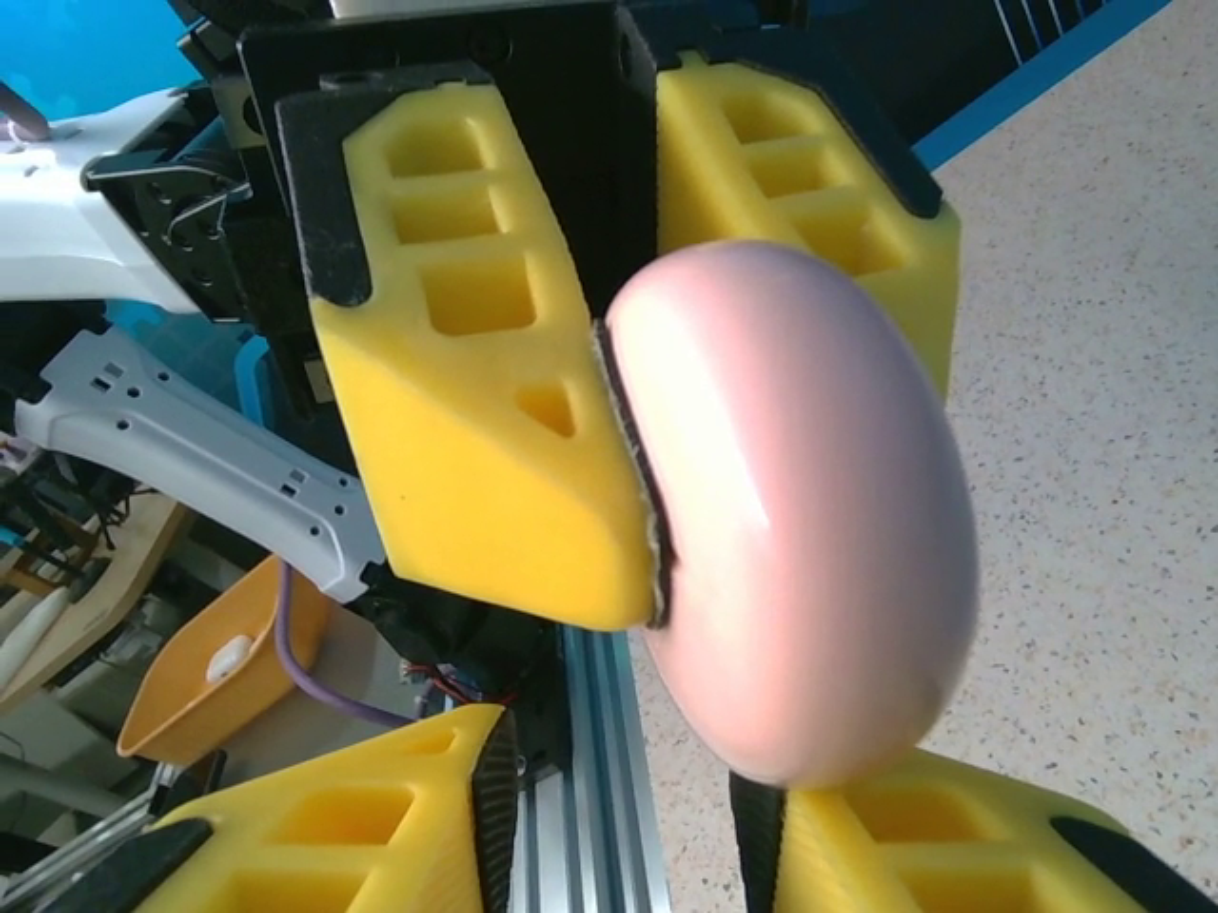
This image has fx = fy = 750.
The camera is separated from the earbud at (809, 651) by 51 mm.
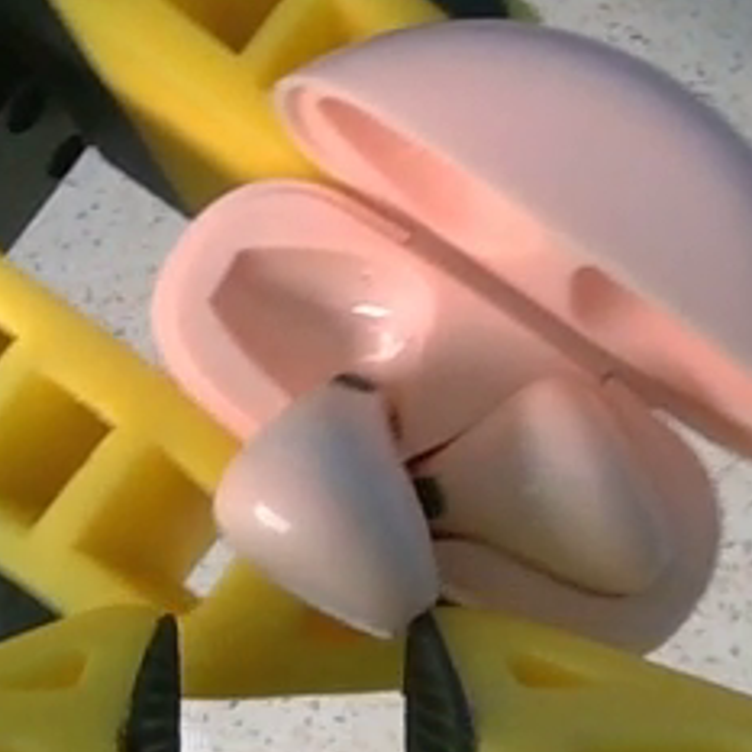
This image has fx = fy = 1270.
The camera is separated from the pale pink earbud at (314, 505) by 84 mm.
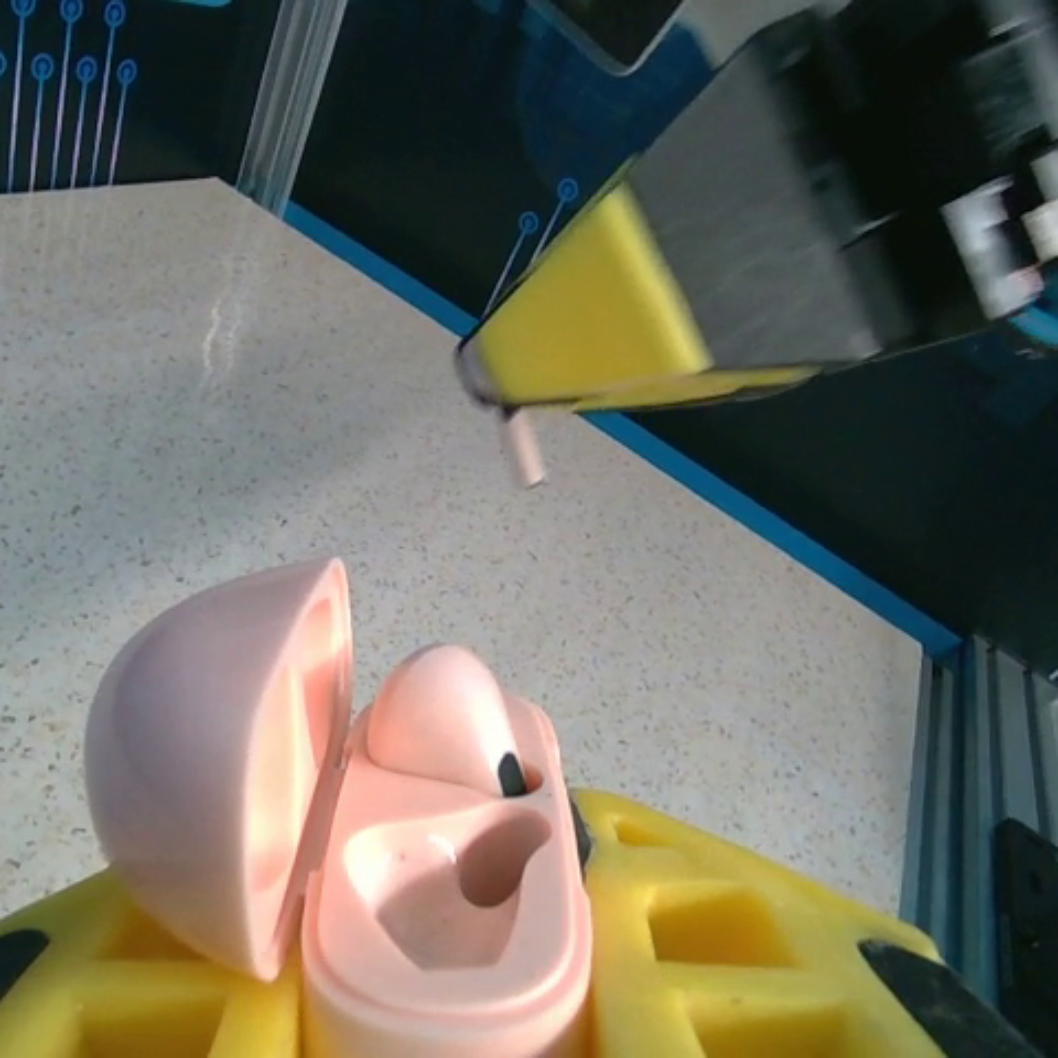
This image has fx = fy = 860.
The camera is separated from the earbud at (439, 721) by 75 mm.
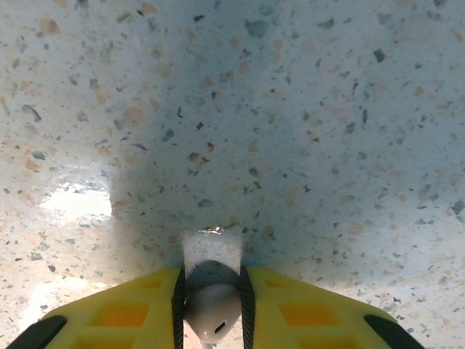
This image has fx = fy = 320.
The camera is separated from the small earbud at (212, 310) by 89 mm.
